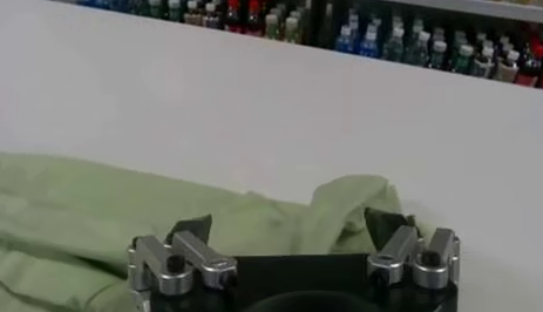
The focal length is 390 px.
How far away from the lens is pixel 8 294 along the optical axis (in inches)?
10.71

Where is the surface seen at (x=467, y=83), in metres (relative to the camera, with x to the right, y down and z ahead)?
(0.264, -0.097, 0.511)

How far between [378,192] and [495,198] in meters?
0.123

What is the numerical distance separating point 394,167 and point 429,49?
3.305 ft

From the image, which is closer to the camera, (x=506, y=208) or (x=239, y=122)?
(x=506, y=208)

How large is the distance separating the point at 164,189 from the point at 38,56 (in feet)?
1.022

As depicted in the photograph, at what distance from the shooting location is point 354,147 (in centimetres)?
40.0

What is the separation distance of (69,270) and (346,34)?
1.150 meters

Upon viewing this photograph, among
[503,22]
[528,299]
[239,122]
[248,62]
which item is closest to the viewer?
[528,299]

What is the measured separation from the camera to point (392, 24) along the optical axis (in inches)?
50.64

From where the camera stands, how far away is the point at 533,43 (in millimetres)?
1184

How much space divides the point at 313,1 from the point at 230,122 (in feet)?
2.725

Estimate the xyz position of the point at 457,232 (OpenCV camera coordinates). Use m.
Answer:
(0.156, 0.064, 0.324)

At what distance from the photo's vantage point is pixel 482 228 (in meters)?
0.330

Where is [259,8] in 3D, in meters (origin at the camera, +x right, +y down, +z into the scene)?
(-0.040, -0.501, 1.302)

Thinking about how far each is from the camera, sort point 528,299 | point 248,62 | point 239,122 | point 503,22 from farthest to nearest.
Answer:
1. point 503,22
2. point 248,62
3. point 239,122
4. point 528,299

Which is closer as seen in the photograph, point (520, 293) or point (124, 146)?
point (520, 293)

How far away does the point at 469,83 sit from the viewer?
0.511 m

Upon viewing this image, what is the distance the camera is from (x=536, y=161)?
1.313 ft

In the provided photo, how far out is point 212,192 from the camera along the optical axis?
1.100 feet

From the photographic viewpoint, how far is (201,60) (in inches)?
20.48

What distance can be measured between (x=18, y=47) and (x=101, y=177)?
0.308 m

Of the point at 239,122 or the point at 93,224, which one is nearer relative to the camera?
the point at 93,224
